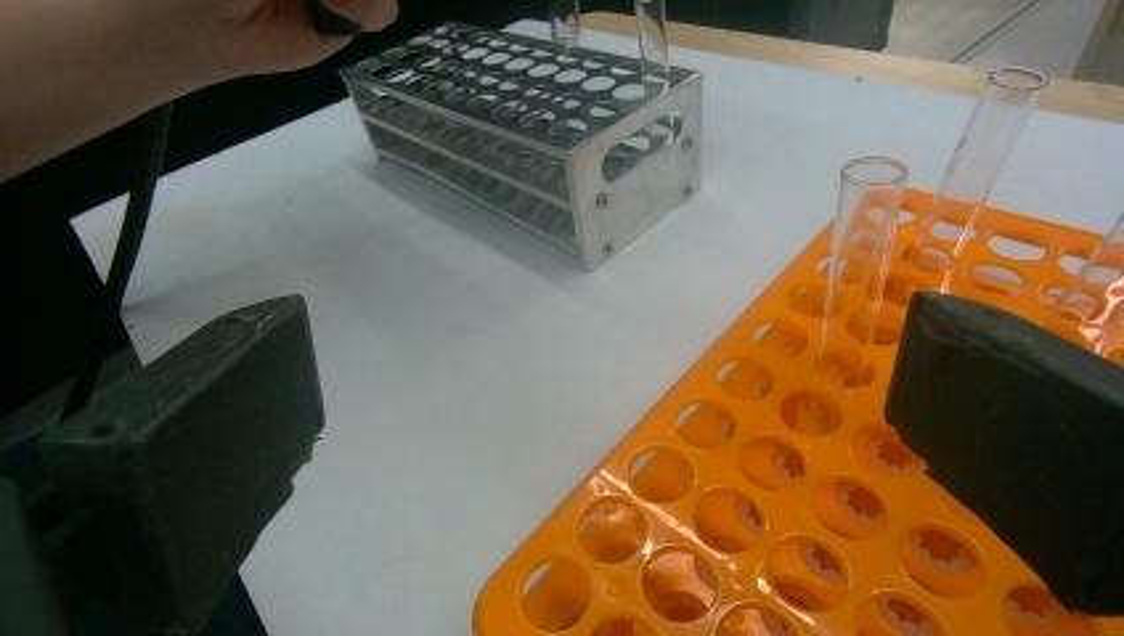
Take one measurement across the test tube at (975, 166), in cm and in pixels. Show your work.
True size ≈ 7.0 cm
Edge pixels: (927, 268), (1022, 69)
Apparent size = √((1022 − 927)² + (268 − 69)²) = 221 px
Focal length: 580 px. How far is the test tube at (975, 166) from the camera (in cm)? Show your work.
Distance = focal length × true size ÷ apparent size = 580 × 7.0 ÷ 221 = 18.4 cm
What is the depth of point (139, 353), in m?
0.331
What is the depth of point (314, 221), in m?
0.405
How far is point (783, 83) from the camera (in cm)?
44.6
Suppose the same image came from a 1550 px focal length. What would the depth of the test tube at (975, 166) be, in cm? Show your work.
Distance = focal length × true size ÷ apparent size = 1550 × 7.0 ÷ 221 = 49.1 cm
